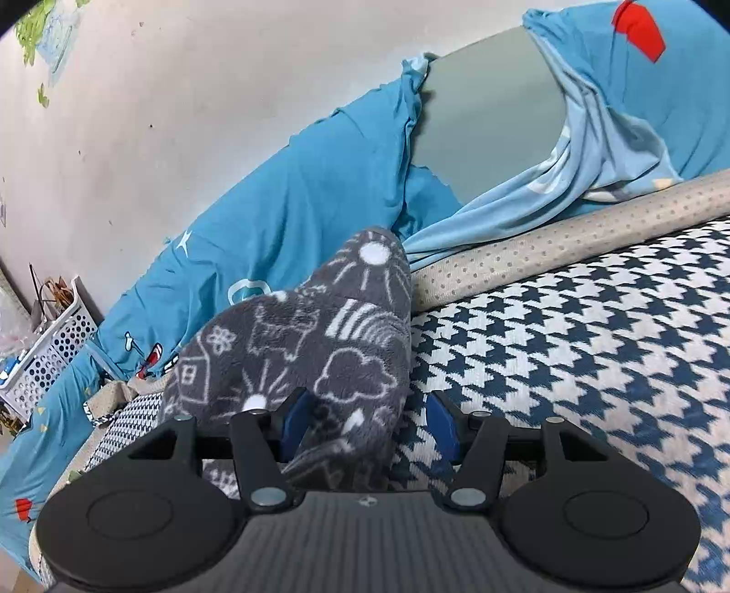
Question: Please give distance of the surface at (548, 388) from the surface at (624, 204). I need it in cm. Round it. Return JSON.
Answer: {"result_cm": 15}

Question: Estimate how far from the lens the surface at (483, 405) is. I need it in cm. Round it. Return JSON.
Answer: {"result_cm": 17}

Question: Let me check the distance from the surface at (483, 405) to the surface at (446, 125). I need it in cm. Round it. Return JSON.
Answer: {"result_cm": 20}

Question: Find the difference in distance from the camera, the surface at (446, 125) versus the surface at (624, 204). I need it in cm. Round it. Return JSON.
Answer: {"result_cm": 5}

